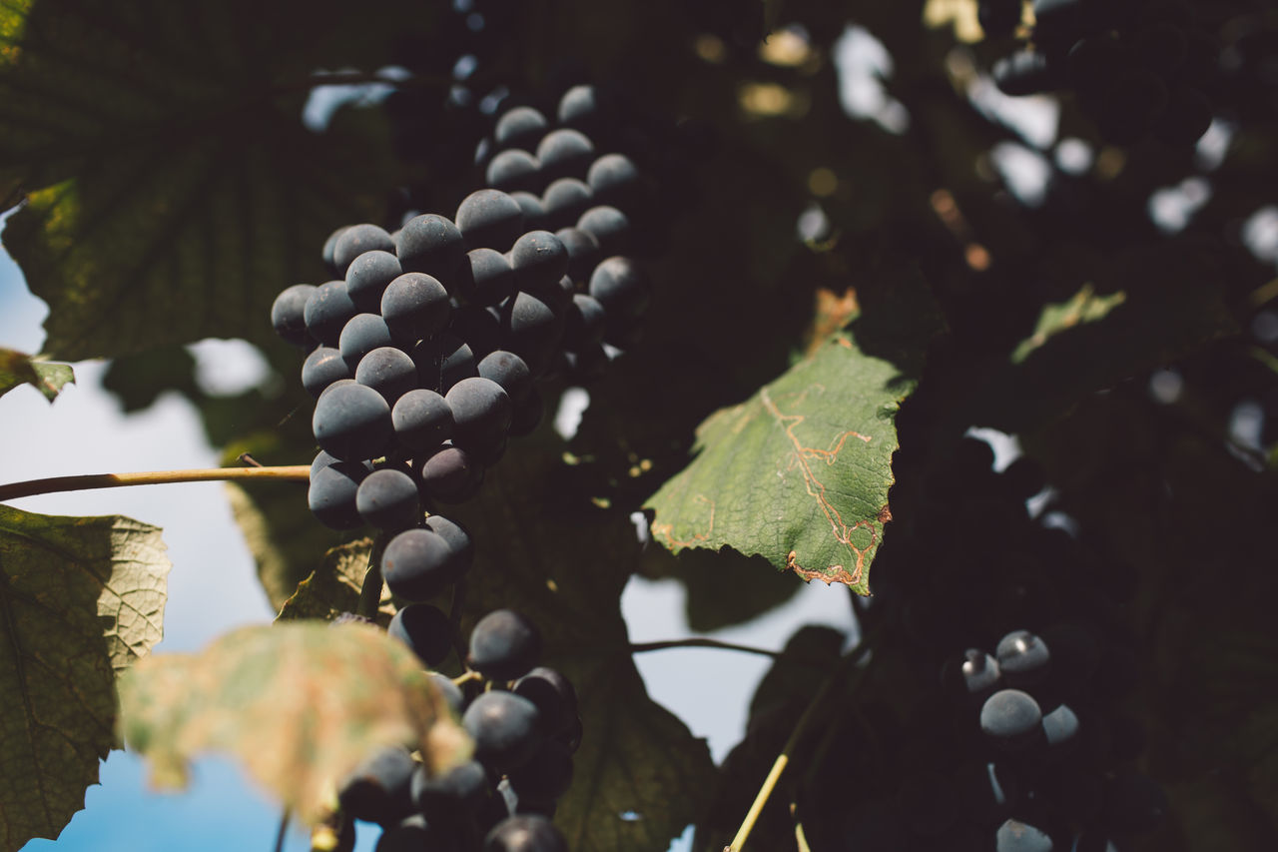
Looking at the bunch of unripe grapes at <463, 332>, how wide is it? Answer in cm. 7.5 centimeters.
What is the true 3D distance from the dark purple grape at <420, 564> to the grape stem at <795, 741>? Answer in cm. 12.4 centimeters.
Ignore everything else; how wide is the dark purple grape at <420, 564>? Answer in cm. 1.6 centimeters.
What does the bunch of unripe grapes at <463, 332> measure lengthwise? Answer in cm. 12.8 centimeters.
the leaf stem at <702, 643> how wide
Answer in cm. 0.3 centimeters.
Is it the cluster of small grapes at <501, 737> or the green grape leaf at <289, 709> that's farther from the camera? The cluster of small grapes.
